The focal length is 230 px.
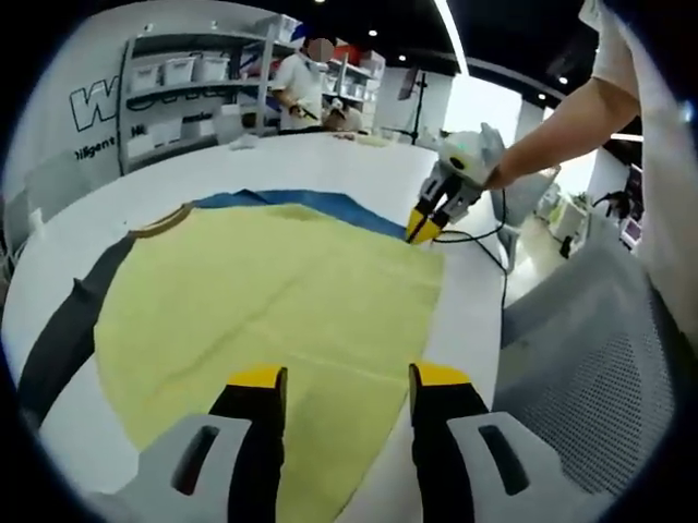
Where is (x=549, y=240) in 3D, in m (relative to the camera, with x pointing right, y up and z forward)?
(3.434, 0.370, 2.981)

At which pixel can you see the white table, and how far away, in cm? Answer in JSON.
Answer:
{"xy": [327, 162], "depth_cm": 67.4}

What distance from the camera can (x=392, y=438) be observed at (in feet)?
0.40

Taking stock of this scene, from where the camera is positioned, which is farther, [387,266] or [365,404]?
[387,266]

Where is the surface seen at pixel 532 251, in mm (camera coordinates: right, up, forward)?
(2402, 136, 2426)

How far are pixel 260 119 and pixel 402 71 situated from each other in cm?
393.5

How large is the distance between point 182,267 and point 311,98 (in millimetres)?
1569

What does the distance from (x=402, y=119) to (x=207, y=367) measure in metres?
5.28

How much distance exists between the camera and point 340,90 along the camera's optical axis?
9.499ft

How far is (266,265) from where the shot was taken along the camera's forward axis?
24.4 cm

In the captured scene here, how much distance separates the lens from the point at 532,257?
2.25 metres

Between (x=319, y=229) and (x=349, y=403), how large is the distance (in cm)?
23.7

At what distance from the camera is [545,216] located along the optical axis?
3.60 metres

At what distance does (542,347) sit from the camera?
0.530 feet

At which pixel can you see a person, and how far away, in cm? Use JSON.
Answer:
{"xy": [300, 82], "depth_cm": 118.3}

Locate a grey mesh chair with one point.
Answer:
(590, 360)

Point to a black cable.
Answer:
[486, 247]

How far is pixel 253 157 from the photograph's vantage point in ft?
2.23

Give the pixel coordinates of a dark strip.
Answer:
[61, 339]

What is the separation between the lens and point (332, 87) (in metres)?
2.82

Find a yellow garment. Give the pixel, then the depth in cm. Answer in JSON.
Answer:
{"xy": [272, 306], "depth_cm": 20.0}

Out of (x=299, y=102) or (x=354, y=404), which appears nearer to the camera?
(x=354, y=404)

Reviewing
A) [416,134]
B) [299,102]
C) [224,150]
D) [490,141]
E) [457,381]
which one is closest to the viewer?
[457,381]
